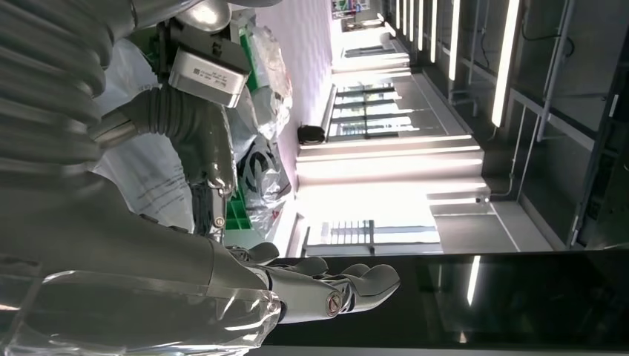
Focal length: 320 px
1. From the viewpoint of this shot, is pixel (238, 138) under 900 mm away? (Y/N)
Y.
